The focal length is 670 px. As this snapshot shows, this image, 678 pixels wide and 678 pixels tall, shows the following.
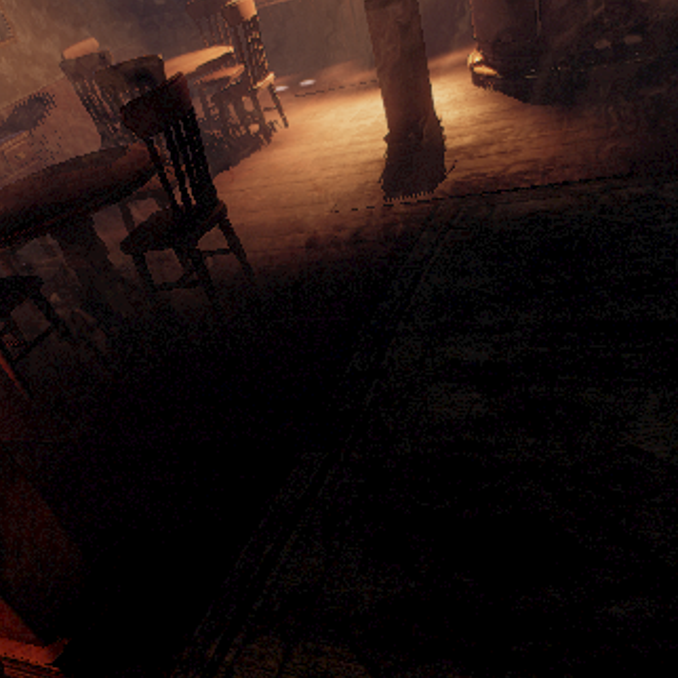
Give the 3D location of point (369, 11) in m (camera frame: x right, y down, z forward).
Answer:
(0.20, -2.18, 5.08)

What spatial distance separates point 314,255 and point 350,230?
35 centimetres

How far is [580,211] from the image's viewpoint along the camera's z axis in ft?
12.9

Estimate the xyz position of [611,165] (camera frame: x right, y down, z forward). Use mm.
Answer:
(1650, -1004, 4358)

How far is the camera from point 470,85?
6.84m

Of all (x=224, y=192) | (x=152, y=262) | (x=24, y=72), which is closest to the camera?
(x=152, y=262)

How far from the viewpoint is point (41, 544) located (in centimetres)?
195

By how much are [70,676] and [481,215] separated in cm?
334

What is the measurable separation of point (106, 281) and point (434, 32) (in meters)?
6.08

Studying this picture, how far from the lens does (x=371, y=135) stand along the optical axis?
20.8ft

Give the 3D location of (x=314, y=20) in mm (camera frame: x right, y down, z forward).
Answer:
(-321, -3926, 9342)

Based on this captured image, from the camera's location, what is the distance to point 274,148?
6.89 m

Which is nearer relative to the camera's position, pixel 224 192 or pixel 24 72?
pixel 224 192

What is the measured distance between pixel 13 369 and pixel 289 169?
3235mm

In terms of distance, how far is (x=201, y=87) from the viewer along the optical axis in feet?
26.1

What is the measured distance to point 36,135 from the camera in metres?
8.32

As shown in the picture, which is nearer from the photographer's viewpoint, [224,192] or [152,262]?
[152,262]

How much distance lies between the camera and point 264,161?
261 inches

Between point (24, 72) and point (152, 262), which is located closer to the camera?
point (152, 262)

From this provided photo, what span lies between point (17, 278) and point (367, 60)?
21.0 ft

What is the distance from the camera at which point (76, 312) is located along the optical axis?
14.9ft

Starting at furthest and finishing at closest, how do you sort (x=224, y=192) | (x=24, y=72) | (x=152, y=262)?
(x=24, y=72), (x=224, y=192), (x=152, y=262)

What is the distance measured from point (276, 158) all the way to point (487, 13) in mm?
2160
